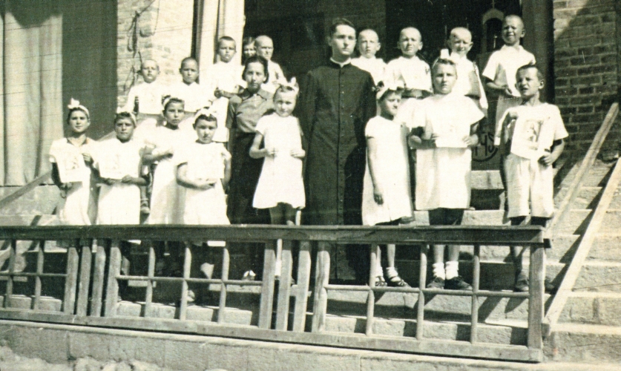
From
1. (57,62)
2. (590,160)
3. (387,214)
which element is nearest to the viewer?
(387,214)

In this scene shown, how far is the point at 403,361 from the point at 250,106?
2763mm

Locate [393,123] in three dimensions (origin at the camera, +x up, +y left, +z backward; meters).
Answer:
(0.46, -0.62, -5.35)

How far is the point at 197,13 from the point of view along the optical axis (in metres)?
9.16

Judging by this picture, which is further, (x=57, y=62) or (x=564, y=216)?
(x=57, y=62)

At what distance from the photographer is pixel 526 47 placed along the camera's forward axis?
7.44 m

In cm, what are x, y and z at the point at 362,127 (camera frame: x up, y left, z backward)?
(45, -40, -553)

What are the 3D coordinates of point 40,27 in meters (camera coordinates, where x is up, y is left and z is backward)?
(2.29, 3.91, -10.40)

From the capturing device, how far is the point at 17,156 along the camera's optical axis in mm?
10406

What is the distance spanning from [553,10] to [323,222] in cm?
351

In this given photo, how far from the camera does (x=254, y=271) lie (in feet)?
18.4

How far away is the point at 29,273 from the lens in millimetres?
5754

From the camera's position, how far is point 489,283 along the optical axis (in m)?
5.07

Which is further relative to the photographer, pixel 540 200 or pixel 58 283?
pixel 58 283

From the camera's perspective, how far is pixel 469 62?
623cm

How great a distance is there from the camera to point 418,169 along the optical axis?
5.15 m

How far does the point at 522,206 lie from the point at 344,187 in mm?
1338

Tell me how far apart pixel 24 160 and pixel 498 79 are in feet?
23.4

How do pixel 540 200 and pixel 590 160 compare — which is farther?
pixel 590 160

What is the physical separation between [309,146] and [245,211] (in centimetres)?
80

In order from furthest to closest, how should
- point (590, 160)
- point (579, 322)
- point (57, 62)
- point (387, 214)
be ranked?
point (57, 62) > point (590, 160) > point (387, 214) > point (579, 322)

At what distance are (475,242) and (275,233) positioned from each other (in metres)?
1.36

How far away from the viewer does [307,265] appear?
15.7 ft
